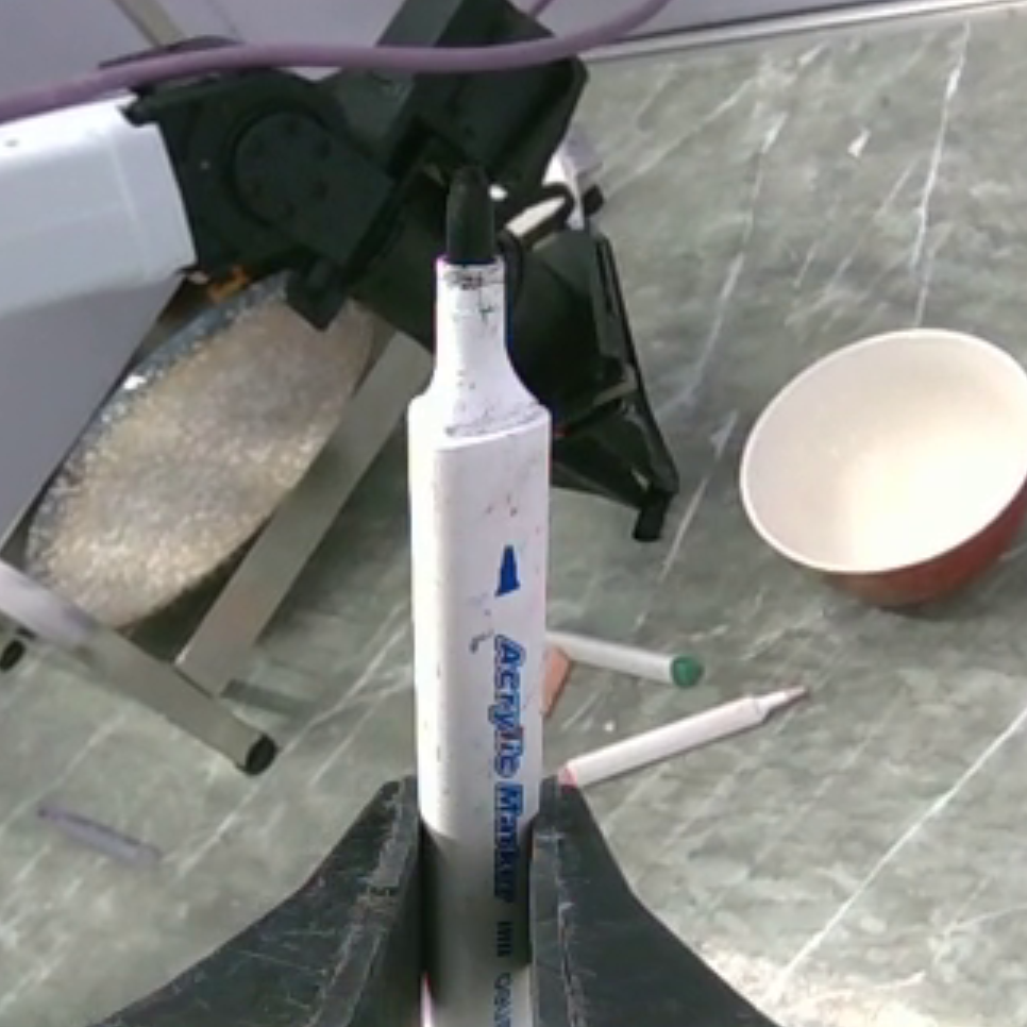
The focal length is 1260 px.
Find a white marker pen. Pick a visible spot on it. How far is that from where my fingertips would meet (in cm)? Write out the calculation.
Where the fingertips would meet: at (480, 814), depth ≈ 14.9 cm
White marker pen: at (476, 425), depth ≈ 10.7 cm
Forward = object depth − fingertip depth = 10.7 − 14.9 = -4.2 cm
Right of the fingertips ≈ 0.1 cm
Down from the fingertips ≈ -3.8 cm
Distance = √(forward² + right² + down²) = √((-4.2)² + 0.1² + (-3.8)²) = 5.7 cm
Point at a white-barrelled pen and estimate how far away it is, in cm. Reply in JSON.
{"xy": [738, 716], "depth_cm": 52.7}
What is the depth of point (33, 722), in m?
0.776
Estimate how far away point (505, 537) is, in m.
0.114
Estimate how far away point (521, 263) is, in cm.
51.1
